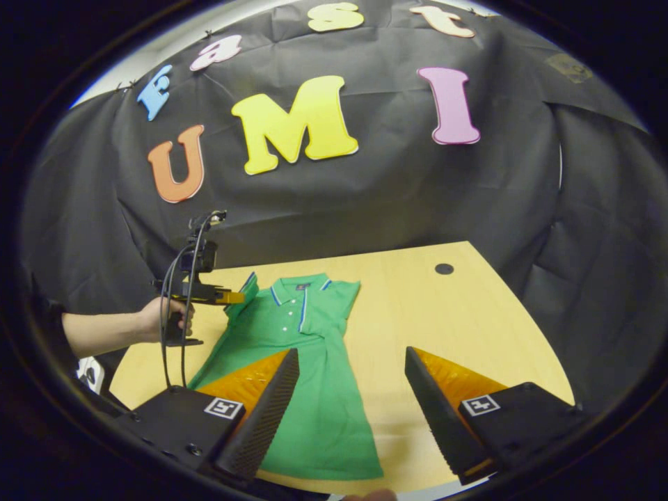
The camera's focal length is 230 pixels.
Q: quick check: the wooden table at x=458, y=334 or the spot at x=212, y=143 closer to cam?
A: Should be the wooden table at x=458, y=334.
Q: Say which is nearer to the lens: the spot at x=344, y=410 or the spot at x=479, y=255.
A: the spot at x=344, y=410
Q: How far off is the spot at x=414, y=101 from whoever took this picture (centimetres)?
A: About 46.0 cm.
